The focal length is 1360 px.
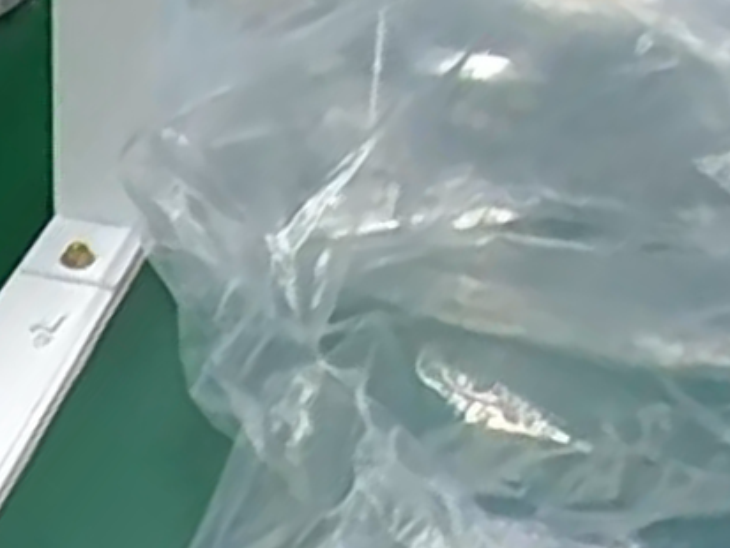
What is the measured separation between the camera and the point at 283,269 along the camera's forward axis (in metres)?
0.371

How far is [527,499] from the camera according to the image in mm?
402

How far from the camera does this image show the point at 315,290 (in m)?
0.382

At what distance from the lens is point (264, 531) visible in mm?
383

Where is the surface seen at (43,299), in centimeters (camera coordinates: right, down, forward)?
(-11.5, 1.0, 47.8)

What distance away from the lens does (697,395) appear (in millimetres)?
469

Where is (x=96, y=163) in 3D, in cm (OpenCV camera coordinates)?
(-10.0, -4.1, 50.1)

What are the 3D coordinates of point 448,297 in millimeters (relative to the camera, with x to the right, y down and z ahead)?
(27, 8, 494)

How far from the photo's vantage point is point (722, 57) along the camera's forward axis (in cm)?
55.1

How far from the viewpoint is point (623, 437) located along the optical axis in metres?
0.453

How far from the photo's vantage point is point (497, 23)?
1.859ft

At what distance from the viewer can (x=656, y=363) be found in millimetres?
491
